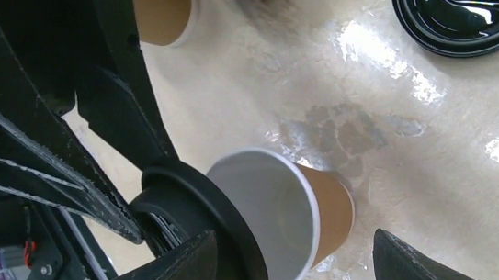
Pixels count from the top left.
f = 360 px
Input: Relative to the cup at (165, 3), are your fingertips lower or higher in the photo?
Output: Lower
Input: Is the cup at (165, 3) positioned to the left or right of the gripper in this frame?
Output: Left
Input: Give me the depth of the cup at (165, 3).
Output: Approximately 0.306 m
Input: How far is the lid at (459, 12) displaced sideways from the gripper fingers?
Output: 0.098 m right
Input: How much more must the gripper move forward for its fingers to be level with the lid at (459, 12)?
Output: Approximately 0.137 m
